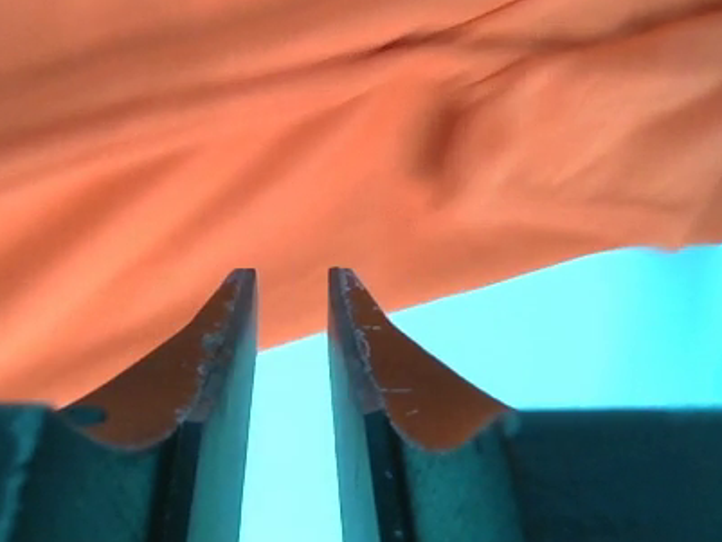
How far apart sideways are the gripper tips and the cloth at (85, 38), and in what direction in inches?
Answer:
Left: 2.5 in
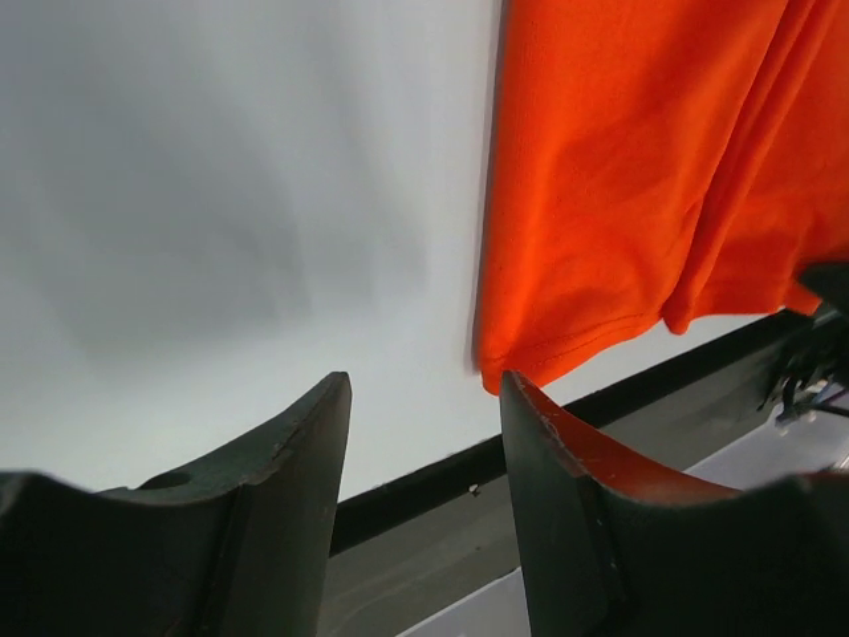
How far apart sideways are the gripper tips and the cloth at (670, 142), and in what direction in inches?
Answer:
Right: 3.6 in
